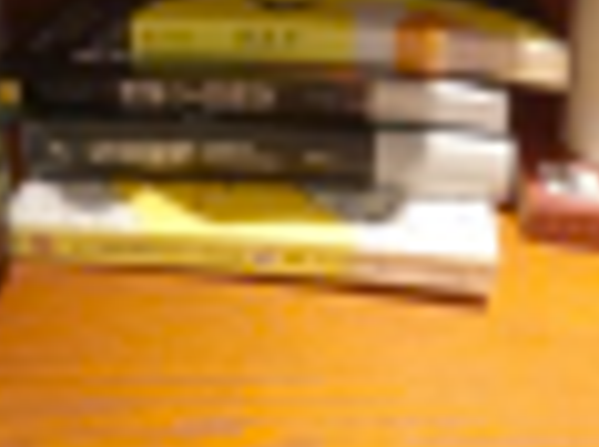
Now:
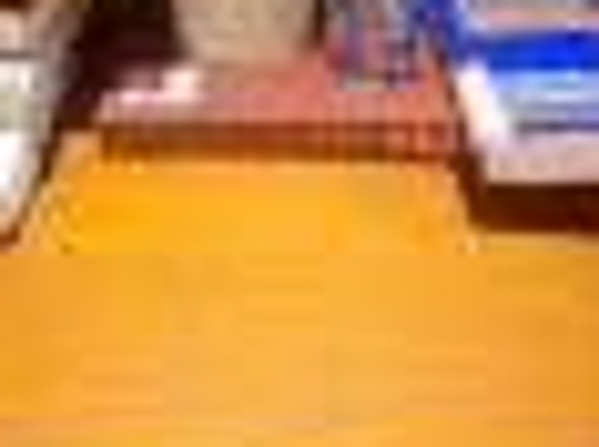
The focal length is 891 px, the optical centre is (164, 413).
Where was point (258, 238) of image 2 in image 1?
out of view
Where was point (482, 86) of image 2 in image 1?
out of view
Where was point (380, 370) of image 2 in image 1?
out of view
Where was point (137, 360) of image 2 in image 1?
out of view
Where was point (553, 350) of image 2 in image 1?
out of view
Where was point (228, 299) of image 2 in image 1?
out of view
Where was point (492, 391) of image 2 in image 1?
out of view
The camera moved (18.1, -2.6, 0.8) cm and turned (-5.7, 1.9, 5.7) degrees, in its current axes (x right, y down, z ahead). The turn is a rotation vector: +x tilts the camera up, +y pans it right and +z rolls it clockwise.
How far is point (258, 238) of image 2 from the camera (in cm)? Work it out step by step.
In image 1: out of view, so can't triangulate
Depth by eye ≈ 35.0 cm
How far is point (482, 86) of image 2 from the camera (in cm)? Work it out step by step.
In image 1: out of view, so can't triangulate
Depth by eye ≈ 34.3 cm
